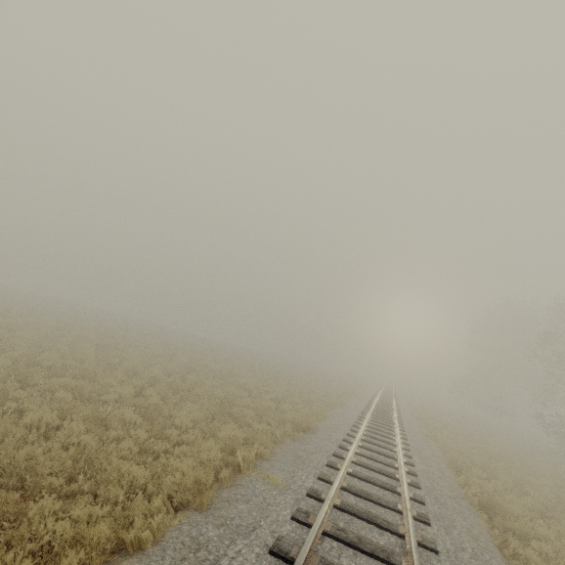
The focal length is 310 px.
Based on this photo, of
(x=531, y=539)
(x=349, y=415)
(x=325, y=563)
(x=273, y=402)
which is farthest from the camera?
(x=349, y=415)

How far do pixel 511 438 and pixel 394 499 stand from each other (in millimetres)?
31431

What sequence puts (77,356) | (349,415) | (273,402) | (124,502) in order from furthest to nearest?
(349,415), (273,402), (77,356), (124,502)

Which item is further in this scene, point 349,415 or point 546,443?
point 546,443

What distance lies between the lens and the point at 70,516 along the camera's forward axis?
4474mm

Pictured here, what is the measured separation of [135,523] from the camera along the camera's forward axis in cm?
437

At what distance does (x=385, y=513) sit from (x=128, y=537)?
5015 millimetres

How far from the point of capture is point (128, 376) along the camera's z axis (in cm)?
1308

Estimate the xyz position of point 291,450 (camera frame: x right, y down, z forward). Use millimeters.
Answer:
(290, 5090, 9236)

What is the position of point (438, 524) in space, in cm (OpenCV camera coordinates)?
(340, 530, 654)

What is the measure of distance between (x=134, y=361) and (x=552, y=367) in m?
30.9

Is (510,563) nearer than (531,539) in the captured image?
Yes

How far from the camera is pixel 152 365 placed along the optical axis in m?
17.7

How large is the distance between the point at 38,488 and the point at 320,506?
16.1 ft

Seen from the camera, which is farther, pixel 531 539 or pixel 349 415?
pixel 349 415

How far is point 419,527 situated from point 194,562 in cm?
474

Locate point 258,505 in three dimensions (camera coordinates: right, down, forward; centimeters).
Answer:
(-44, 419, 570)

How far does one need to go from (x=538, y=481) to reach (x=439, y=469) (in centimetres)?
702

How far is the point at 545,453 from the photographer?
2360 cm

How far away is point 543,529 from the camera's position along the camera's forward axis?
8.08 meters

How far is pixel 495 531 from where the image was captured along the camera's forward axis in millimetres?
7491

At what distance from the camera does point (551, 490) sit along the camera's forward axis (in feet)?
42.6
